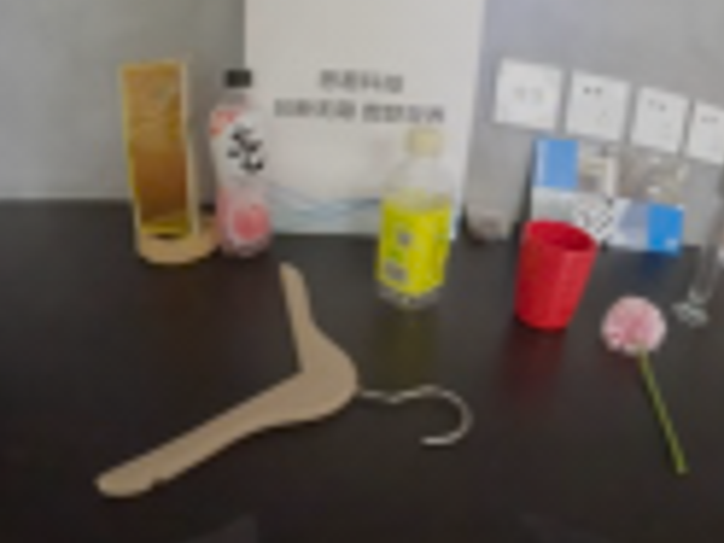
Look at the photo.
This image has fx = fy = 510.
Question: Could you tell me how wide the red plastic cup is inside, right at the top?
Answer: 2 inches

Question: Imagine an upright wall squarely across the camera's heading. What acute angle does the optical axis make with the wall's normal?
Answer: 29 deg

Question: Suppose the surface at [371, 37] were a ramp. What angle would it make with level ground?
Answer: 86 deg

